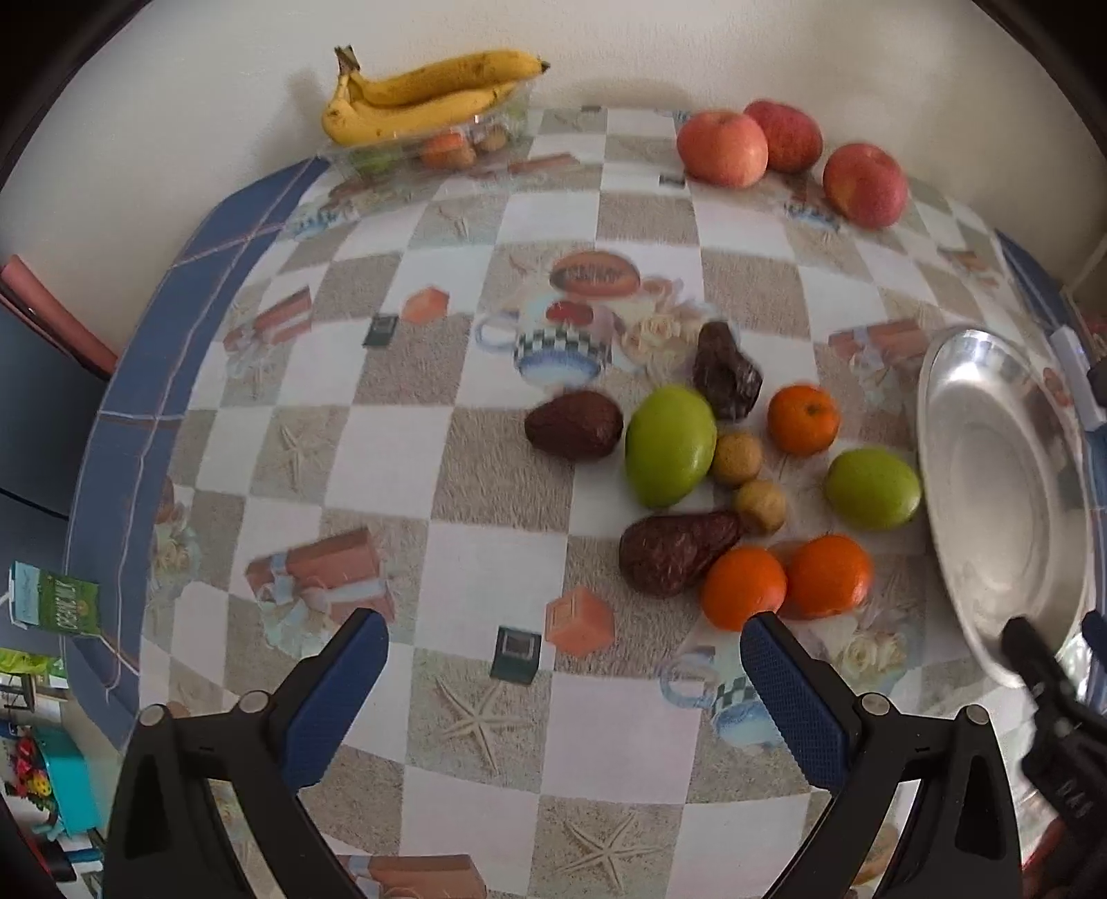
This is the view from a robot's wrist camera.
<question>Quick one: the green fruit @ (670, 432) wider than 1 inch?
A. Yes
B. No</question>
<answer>A.</answer>
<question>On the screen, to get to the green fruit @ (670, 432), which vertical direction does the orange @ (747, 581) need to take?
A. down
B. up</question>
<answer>B.</answer>
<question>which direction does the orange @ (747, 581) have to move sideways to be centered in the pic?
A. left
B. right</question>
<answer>A.</answer>
